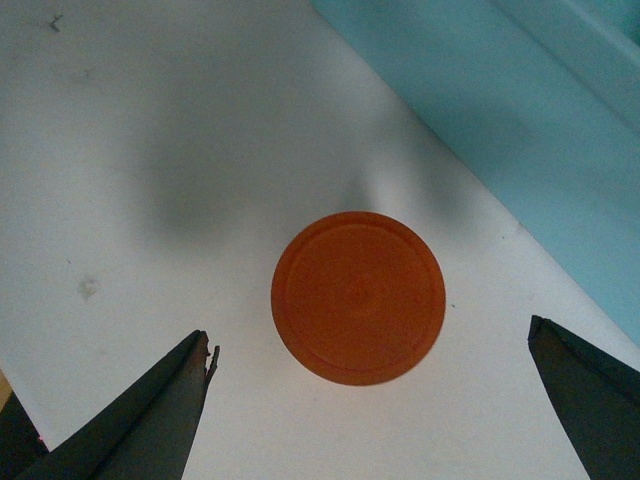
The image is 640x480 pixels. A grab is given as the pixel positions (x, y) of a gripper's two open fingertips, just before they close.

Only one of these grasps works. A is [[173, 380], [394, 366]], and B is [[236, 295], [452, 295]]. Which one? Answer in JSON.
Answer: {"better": "B", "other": "finger_hits_object"}

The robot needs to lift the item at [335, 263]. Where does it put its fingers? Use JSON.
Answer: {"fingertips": [[281, 225], [417, 384]]}

